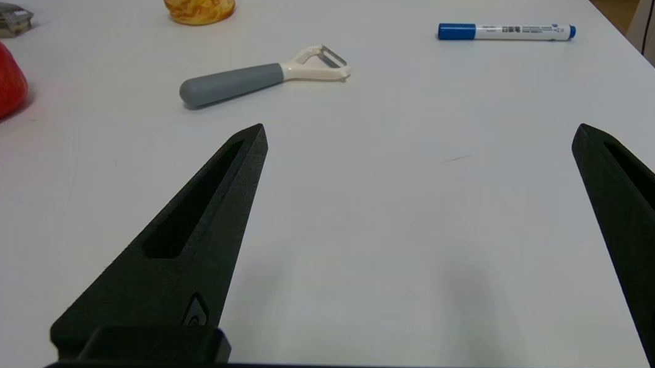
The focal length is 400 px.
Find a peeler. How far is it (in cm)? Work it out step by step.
Location: (208, 88)
Opposite edges: (180, 90), (344, 60)
Size in pixels = √((344 - 180)² + (90 - 60)²) = 167 px
Actual size ≈ 14.5 cm
Depth = focal length × actual size / size in pixels = 400 × 14.5 / 167 = 34.7 cm
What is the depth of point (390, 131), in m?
0.31
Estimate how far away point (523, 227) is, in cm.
24.4
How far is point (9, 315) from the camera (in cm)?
20.5
